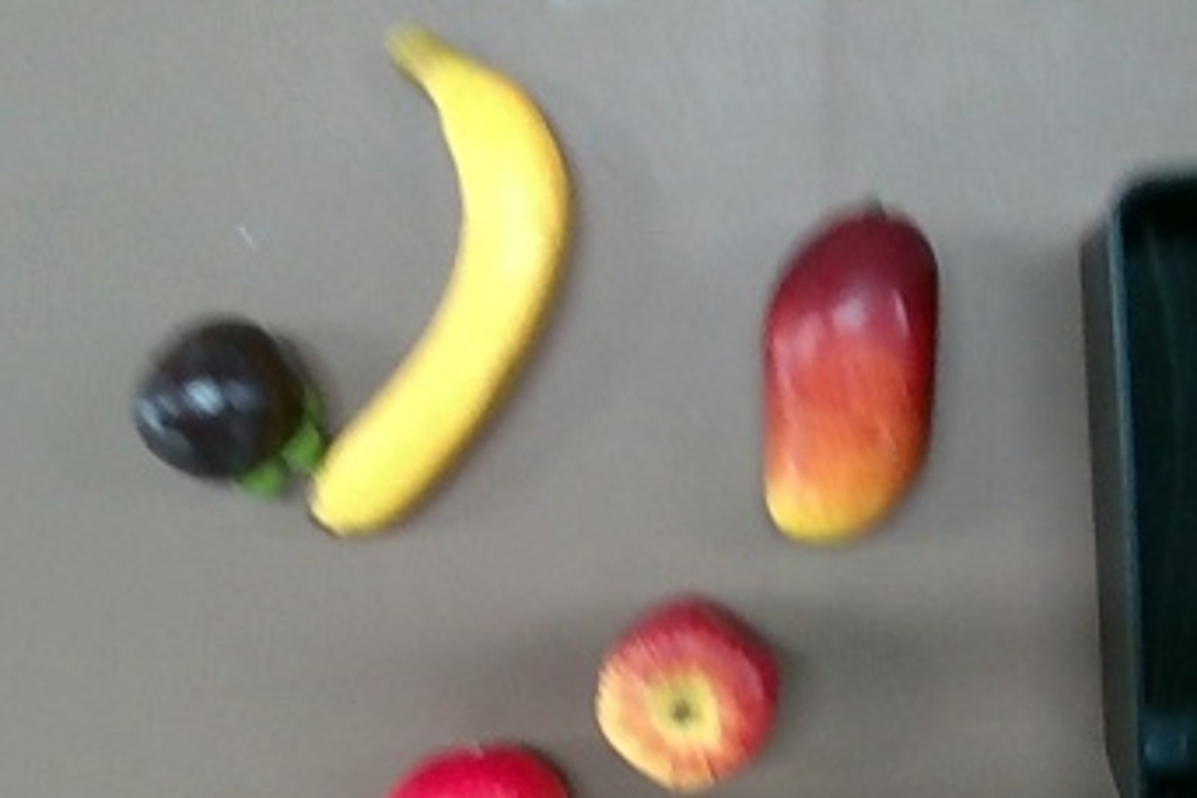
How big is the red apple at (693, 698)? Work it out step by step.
Actual size ≈ 6.6 cm
Endpoints: (625, 630), (751, 757)
Size in pixels = sqrt((751 - 625)^2 + (757 - 630)^2) = 179 px
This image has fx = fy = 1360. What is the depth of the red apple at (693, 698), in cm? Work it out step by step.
Distance = focal length * actual size / size in pixels = 1360 * 6.6 / 179 = 50.1 cm
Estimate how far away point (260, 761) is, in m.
0.577
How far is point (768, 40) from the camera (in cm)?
50.3
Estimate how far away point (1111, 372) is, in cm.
45.4
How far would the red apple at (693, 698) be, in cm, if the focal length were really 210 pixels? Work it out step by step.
Distance = focal length * actual size / size in pixels = 210 * 6.6 / 179 = 7.7 cm
